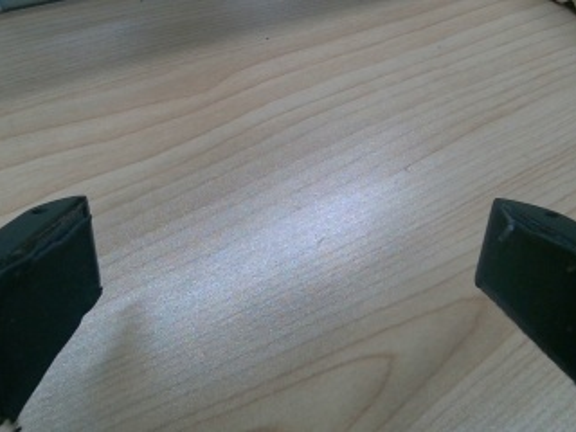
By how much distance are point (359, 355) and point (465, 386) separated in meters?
0.033

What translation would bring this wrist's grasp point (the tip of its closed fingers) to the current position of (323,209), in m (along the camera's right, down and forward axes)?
(0.010, -0.004, 0.030)

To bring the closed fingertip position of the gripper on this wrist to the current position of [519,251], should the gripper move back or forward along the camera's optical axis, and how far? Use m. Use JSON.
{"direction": "back", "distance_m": 0.029}

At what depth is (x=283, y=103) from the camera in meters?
0.165

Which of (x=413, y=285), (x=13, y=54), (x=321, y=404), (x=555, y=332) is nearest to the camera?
(x=555, y=332)

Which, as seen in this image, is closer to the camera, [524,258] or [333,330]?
[524,258]

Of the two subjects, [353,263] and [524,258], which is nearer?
[524,258]

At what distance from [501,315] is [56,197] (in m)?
0.154

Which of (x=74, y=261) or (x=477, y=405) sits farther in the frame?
(x=477, y=405)

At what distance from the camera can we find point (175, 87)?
16.0 cm

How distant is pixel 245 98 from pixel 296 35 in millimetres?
50

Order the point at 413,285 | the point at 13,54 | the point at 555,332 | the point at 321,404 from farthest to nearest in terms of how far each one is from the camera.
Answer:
the point at 13,54
the point at 413,285
the point at 321,404
the point at 555,332

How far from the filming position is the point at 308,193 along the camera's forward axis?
0.145m

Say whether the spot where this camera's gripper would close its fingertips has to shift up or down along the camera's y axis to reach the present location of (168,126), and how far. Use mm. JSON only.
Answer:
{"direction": "up", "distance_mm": 37}

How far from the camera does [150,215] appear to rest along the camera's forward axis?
13.0cm

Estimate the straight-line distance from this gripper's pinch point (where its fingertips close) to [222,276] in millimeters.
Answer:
32

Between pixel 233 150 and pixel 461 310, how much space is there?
98mm

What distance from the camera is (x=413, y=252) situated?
14.0cm

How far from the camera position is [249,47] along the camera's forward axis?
178 mm

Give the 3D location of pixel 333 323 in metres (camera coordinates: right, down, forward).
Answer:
(0.014, 0.033, 0.123)

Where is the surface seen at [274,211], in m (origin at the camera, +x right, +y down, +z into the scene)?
(-0.005, -0.002, 0.139)

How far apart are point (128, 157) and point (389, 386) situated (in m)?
0.116

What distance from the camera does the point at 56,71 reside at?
0.153 m

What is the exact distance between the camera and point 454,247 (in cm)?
14.4

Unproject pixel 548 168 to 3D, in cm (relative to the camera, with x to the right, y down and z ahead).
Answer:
(10.9, -2.0, 17.0)

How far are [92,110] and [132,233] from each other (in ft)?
0.187

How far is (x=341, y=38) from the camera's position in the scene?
0.192 metres
